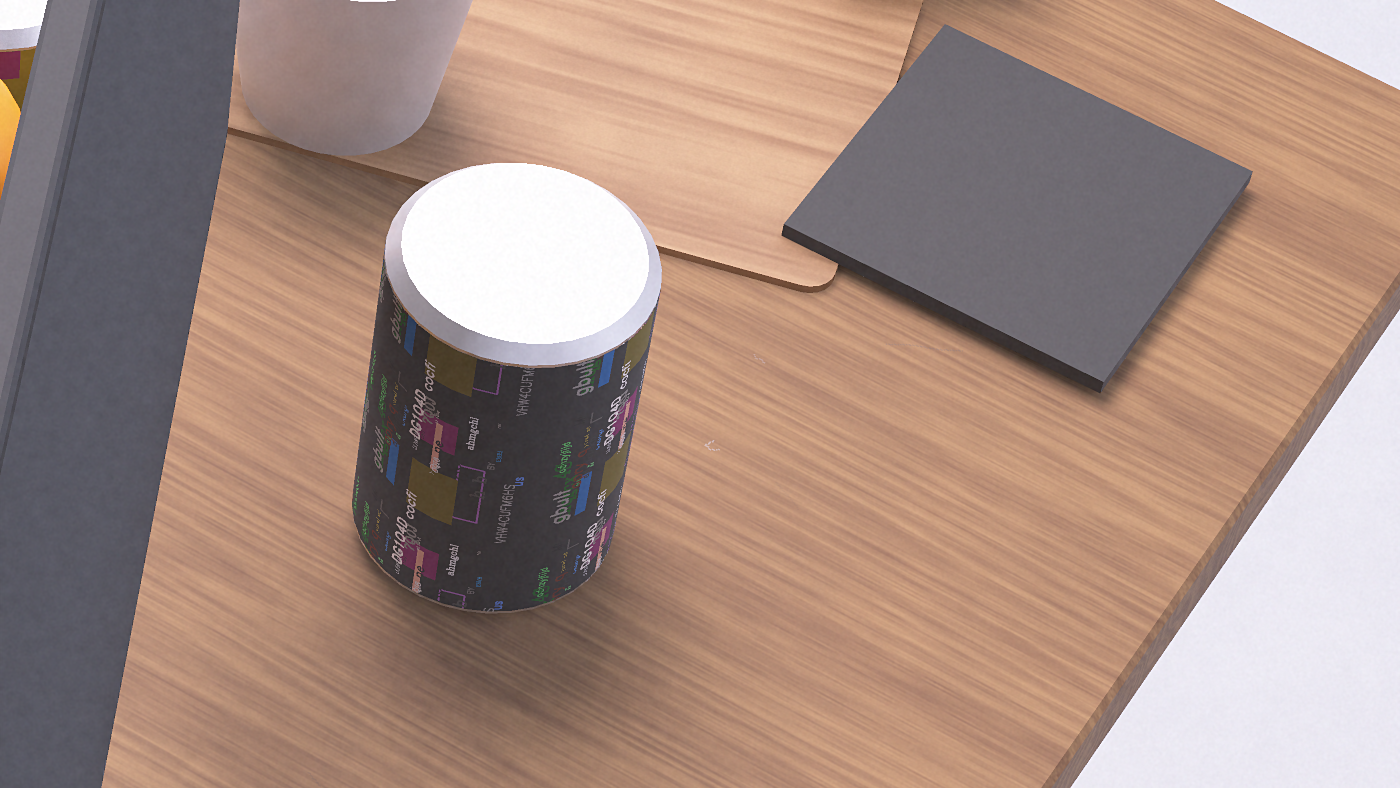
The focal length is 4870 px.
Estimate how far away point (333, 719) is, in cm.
131.6
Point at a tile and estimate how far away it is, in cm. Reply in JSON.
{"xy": [1019, 207], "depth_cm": 147.3}
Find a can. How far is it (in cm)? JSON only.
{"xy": [503, 385], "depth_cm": 127.4}
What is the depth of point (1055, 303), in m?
1.45
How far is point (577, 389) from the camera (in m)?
1.28
